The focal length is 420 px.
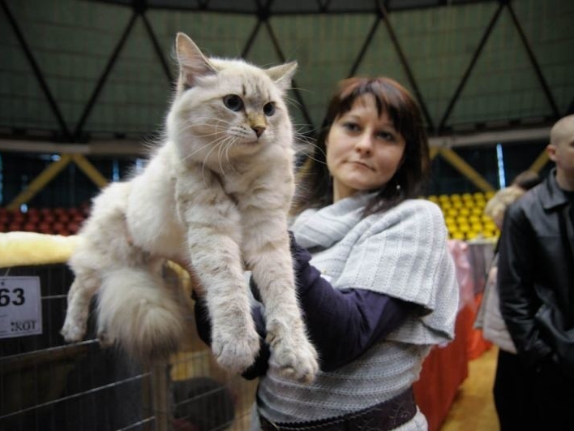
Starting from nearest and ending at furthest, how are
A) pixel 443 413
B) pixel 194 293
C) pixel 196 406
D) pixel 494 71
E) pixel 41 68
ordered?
pixel 194 293 → pixel 196 406 → pixel 41 68 → pixel 443 413 → pixel 494 71

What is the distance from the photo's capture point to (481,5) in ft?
7.34

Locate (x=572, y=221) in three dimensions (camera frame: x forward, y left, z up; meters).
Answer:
(1.33, -0.90, -0.02)

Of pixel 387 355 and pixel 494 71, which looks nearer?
pixel 387 355

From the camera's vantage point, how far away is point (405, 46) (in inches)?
110

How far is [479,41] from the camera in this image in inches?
101

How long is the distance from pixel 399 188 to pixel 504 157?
1631 mm

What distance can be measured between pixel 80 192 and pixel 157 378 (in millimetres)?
714

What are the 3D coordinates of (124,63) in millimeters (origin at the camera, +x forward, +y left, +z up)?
(1717, 668, 623)

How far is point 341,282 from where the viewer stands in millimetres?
848

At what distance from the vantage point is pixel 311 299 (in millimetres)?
679

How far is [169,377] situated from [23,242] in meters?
0.50

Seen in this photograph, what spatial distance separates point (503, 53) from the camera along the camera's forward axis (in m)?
2.62

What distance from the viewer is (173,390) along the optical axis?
3.51 feet

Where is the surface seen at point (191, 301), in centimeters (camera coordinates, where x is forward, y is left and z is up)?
(100, 23, -21)

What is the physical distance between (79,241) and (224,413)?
710 mm

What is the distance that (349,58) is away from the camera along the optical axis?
9.39ft

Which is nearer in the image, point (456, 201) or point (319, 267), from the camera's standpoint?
point (319, 267)

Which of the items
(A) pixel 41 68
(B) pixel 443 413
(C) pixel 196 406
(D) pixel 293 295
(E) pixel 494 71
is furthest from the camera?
(E) pixel 494 71

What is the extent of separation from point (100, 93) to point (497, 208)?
194cm

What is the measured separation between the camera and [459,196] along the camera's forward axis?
9.79ft

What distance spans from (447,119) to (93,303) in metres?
2.27

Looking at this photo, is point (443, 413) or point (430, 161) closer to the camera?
point (430, 161)
